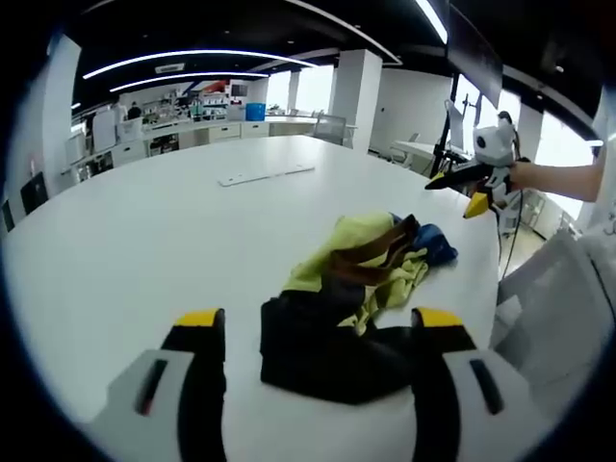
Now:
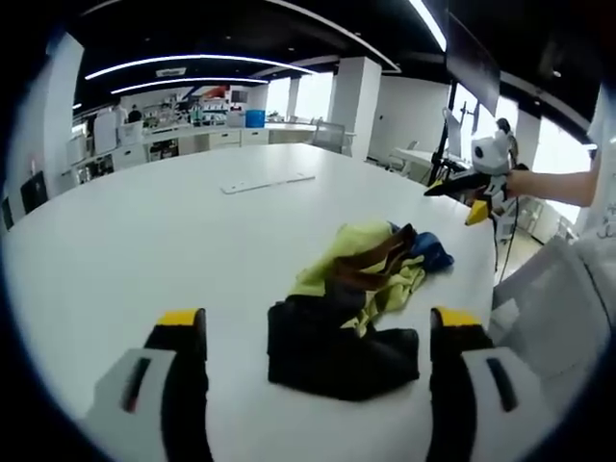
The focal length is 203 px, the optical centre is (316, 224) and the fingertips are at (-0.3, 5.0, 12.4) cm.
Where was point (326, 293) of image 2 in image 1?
[322, 289]
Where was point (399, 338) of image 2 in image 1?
[399, 336]
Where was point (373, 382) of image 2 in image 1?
[370, 384]
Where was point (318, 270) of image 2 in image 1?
[313, 264]
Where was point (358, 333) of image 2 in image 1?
[357, 331]
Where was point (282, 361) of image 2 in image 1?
[275, 360]
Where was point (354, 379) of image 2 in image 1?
[350, 381]
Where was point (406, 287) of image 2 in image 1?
[409, 281]
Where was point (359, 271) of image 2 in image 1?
[357, 265]
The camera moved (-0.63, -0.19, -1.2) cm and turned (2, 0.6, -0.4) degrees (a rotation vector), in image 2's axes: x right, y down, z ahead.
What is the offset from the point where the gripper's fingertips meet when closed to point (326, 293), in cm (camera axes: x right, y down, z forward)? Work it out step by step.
Same point in image 1: (322, 289)
Lens distortion: small
Corrected for the turn = (322, 289) rotated by (-2, -0.6, 0.4) degrees = (319, 297)
Disparity in x = 319 - 326 = -7 px, too small to triangulate
Estimated depth ≈ 18.3 cm
Right of the camera ≈ 1.0 cm
Down from the camera ≈ 6.5 cm
Offset = (right, down, depth) - fingertips = (1.0, 6.5, 18.3) - (-0.3, 5.0, 12.4) = (1.3, 1.5, 5.9) cm
Between the fingers? no
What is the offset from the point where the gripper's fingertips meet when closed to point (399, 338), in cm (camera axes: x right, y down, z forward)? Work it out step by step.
Same point in image 1: (399, 336)
Lens distortion: too large to triangulate
Estimated depth ≈ 16.0 cm
Right of the camera ≈ 8.0 cm
Down from the camera ≈ 10.9 cm
Offset = (right, down, depth) - fingertips = (8.0, 10.9, 16.0) - (-0.3, 5.0, 12.4) = (8.3, 5.9, 3.6) cm
Between the fingers? no
